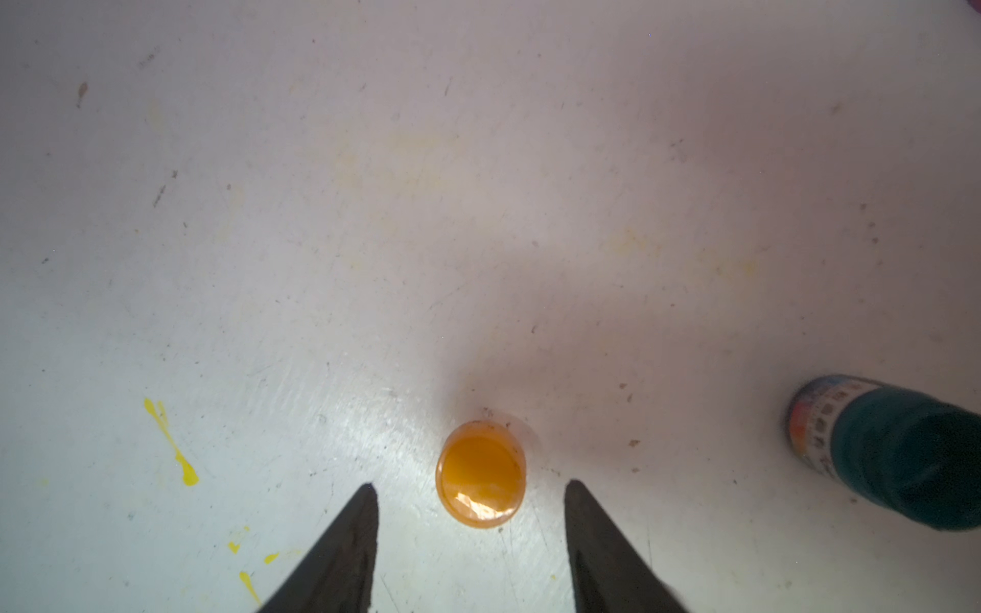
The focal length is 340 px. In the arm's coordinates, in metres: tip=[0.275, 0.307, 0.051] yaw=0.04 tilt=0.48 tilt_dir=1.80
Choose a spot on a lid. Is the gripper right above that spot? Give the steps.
Lid: pixel (481, 476)
Going straight down, the gripper lands at: (483, 461)
Offset right in the picture ≈ 0.000 m
Offset up in the picture ≈ -0.005 m
Picture right, in the arm's axes = (cos(yaw), sin(yaw)) = (cos(0.04), sin(0.04)) = (0.999, 0.040)
Picture up, in the arm's axes = (-sin(yaw), cos(yaw)) = (-0.040, 0.999)
Move = offset right * picture right + offset up * picture up = 0.000 * (0.999, 0.040) + (-0.005) * (-0.040, 0.999) = (0.000, -0.005) m
Target = tip + move = (0.275, 0.307) + (0.000, -0.005) = (0.275, 0.302) m
Length of the move = sqrt(0.000^2 + (-0.005)^2) = 0.005 m
Lined up (within 0.02 m)? 0.005 < 0.02, so yes
